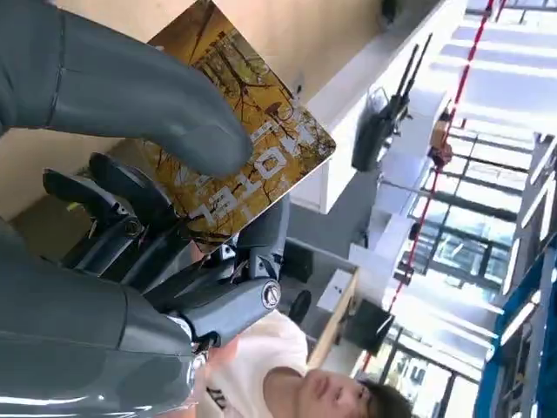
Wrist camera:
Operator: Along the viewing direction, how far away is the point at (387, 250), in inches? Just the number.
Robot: 224.3
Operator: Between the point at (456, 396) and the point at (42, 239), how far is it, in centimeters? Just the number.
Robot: 632.6
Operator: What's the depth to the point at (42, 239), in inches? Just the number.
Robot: 13.9
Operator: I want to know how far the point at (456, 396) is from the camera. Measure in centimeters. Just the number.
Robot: 544.7
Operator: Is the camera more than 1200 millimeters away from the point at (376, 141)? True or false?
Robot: False
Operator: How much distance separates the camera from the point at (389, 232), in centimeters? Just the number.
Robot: 579.8
